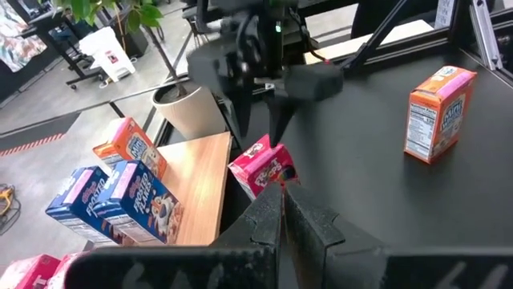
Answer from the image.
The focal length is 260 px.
Which is closer: the blue box @ (139,207), the white pot?
blue box
How long does the orange box @ (441,96) measure from end to end in millimetres? Just the number.
137
